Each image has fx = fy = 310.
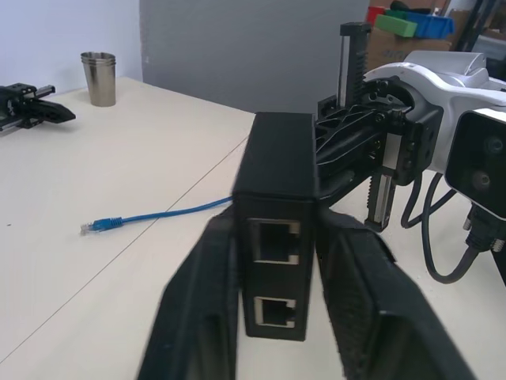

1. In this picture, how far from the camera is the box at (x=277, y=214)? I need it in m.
0.078 m
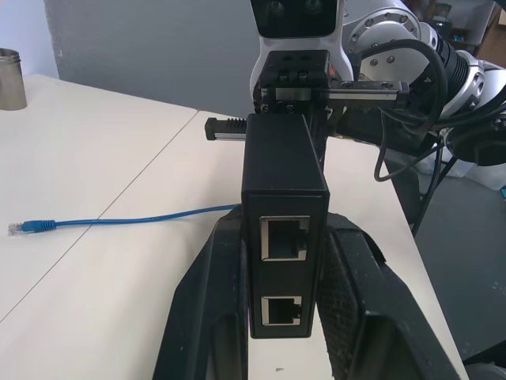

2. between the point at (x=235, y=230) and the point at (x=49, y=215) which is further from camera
the point at (x=49, y=215)
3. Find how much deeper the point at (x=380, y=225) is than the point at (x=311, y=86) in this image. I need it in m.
0.276 m
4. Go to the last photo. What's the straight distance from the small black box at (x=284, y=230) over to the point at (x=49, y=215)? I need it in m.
0.354 m
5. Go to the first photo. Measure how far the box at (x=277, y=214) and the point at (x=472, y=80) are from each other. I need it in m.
0.151 m
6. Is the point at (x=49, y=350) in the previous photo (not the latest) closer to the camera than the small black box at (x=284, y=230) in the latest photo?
no
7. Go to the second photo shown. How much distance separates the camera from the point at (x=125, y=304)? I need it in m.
0.269 m
